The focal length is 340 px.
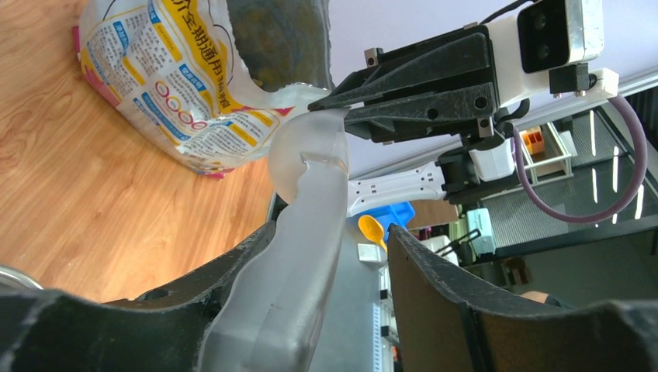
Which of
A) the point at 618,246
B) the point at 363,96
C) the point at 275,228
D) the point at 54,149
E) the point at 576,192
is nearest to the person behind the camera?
the point at 275,228

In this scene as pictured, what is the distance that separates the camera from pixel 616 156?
152.88 inches

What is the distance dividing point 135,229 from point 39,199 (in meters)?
0.11

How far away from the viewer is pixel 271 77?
529 millimetres

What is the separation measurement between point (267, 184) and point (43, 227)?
39.5 cm

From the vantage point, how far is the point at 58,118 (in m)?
0.40

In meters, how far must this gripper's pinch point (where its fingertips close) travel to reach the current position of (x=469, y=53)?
0.15

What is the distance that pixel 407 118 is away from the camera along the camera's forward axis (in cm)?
23.1

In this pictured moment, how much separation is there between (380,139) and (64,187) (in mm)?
363

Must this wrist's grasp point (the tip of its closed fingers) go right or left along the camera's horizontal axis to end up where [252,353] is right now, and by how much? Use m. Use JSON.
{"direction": "left", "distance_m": 0.020}

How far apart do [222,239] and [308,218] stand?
0.47 meters

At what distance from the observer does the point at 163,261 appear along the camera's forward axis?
0.46 meters

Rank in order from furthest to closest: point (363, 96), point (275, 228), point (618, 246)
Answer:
point (618, 246)
point (363, 96)
point (275, 228)

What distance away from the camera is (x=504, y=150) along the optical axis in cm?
48.7

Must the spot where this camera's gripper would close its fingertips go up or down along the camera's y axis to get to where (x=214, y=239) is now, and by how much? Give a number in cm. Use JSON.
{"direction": "down", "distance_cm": 6.4}

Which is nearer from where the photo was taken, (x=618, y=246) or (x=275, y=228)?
(x=275, y=228)

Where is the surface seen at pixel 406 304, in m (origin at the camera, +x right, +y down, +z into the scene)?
(0.023, 0.037, 0.106)

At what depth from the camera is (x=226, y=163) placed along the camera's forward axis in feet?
1.59

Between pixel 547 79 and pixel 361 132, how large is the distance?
13.1 centimetres

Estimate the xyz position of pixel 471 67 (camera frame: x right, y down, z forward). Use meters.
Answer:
(0.090, -0.081, 0.220)

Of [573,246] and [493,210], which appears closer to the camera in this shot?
[573,246]

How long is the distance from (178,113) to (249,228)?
11.49 inches

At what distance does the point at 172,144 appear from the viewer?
1.410 feet

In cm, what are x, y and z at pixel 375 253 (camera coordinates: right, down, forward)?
(12.2, 19.5, 102.4)

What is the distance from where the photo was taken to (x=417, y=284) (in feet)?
0.30

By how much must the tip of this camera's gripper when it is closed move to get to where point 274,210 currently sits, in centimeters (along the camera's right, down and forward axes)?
(-12.5, 2.7, 55.1)

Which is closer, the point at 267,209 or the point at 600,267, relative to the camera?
the point at 267,209
